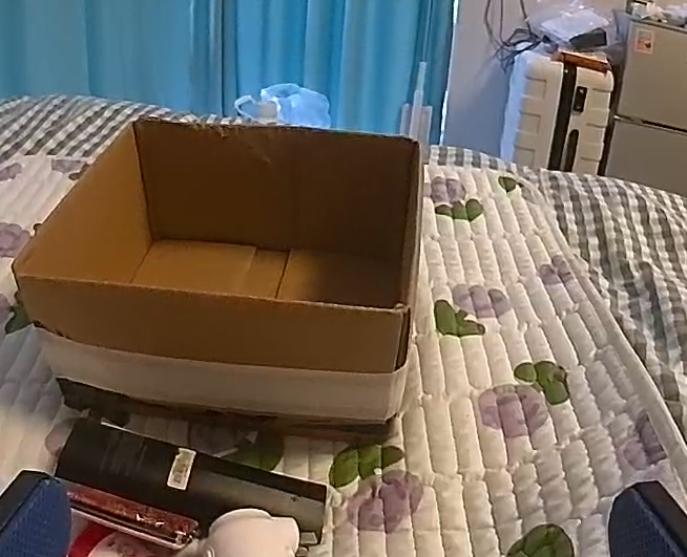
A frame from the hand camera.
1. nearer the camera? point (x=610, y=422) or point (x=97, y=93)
point (x=610, y=422)
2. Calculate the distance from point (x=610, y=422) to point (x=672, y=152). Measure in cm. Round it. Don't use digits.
one hundred seventy-two centimetres
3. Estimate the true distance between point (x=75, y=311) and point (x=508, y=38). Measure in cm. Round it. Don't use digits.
two hundred seven centimetres
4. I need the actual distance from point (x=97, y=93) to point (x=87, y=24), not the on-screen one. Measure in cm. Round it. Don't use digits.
twenty-one centimetres
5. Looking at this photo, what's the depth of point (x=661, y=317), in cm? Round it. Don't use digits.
forty-three centimetres
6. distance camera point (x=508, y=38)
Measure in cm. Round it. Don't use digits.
two hundred eight centimetres
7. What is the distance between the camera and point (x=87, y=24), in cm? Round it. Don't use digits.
one hundred sixty centimetres
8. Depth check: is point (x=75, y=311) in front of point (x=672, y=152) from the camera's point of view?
yes
